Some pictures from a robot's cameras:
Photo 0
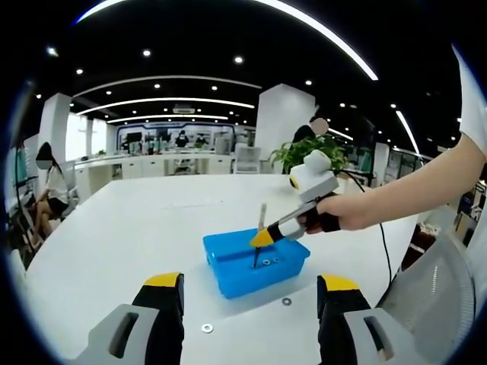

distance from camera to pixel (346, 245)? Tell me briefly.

The z-distance from the camera to pixel (346, 245) is 380 millimeters.

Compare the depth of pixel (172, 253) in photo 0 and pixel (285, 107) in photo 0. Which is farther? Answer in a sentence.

Depth comparison of pixel (172, 253) in photo 0 and pixel (285, 107) in photo 0: the farther is pixel (285, 107) in photo 0.

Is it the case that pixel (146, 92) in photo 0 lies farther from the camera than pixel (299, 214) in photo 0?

Yes.

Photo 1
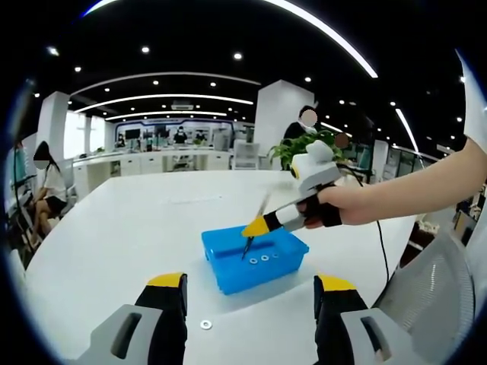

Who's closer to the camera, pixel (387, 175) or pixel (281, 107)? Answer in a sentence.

For pixel (387, 175) versus pixel (281, 107), closer to the camera is pixel (281, 107).

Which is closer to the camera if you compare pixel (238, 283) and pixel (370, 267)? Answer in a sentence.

Of pixel (238, 283) and pixel (370, 267), nearest the camera position is pixel (238, 283).

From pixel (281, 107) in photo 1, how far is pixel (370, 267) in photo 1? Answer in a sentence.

Pixel (370, 267) in photo 1 lies at a distance from pixel (281, 107) in photo 1 of about 3393 millimeters.

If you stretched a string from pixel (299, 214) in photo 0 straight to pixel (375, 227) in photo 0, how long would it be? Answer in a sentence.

The straight-line distance between pixel (299, 214) in photo 0 and pixel (375, 227) in photo 0 is 490 millimeters.

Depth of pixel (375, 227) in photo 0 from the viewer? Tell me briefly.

Pixel (375, 227) in photo 0 sits 489 millimeters from the camera.

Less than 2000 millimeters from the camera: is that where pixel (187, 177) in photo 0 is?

Yes.

